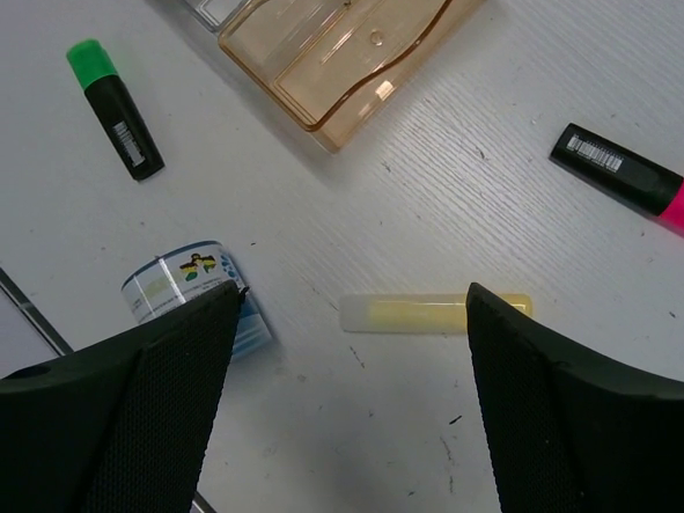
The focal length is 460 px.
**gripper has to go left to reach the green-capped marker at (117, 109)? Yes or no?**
Yes

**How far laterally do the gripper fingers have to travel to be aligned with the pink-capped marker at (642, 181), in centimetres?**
That's 16.5 centimetres right.

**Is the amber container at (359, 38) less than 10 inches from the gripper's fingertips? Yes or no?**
Yes

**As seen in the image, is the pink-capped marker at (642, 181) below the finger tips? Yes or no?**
No.

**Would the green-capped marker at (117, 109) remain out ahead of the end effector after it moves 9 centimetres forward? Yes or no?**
Yes

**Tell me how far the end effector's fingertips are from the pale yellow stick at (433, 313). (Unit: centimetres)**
About 14.6 centimetres from the pale yellow stick at (433, 313).

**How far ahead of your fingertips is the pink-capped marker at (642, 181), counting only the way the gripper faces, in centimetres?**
Around 11.4 centimetres to go.

